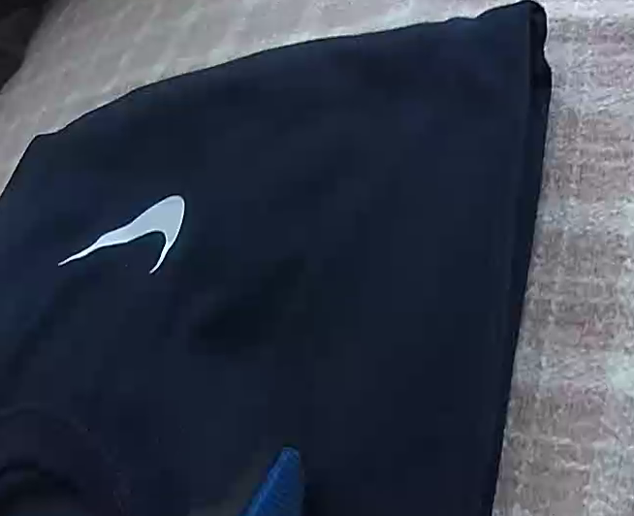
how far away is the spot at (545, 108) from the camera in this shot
Looks like 5.8 in.
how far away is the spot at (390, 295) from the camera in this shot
Looks like 5.6 in.
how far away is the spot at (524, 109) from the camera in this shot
Looks like 5.8 in.
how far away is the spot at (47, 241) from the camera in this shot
Looks like 9.5 in.
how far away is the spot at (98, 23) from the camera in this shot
Looks like 15.3 in.
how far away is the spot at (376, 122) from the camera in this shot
Looks like 6.7 in.
